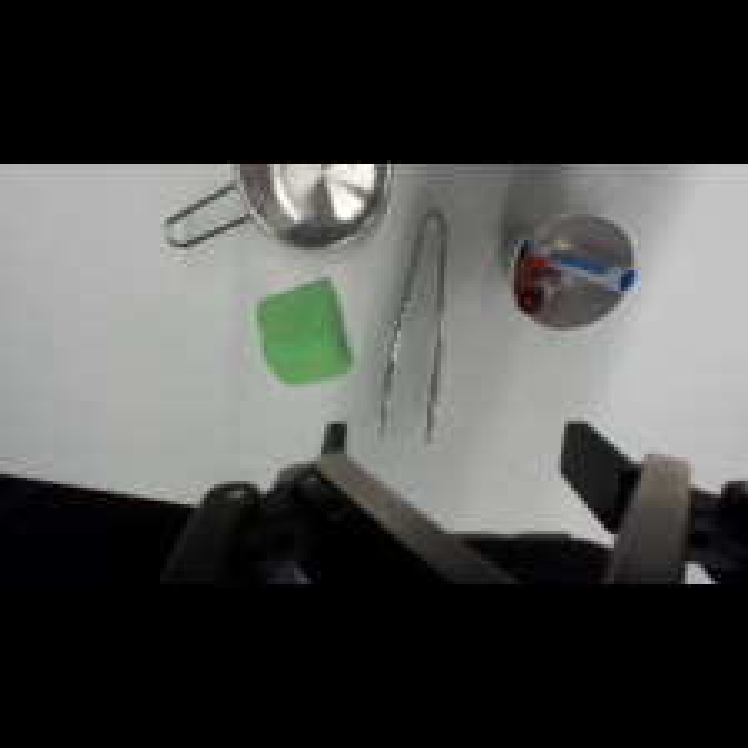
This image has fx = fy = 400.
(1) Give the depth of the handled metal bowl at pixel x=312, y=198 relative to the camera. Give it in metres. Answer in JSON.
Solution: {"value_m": 0.395}
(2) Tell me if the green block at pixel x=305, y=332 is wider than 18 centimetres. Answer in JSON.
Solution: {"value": false}
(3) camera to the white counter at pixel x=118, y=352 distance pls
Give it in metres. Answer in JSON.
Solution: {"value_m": 0.474}
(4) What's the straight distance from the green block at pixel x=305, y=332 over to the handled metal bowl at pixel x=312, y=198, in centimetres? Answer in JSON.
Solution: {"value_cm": 13.1}
